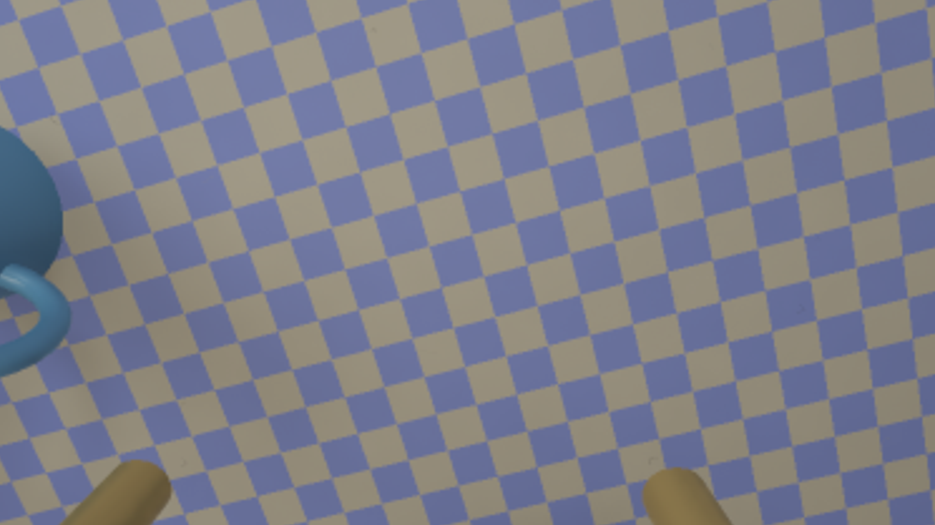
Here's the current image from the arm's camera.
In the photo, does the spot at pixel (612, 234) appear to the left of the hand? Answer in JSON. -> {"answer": false}
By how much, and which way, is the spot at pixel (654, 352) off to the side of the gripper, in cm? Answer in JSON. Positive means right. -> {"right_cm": 9}
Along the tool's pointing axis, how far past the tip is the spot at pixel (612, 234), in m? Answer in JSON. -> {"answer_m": 0.14}
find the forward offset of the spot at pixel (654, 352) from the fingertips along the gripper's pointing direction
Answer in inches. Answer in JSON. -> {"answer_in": 5}
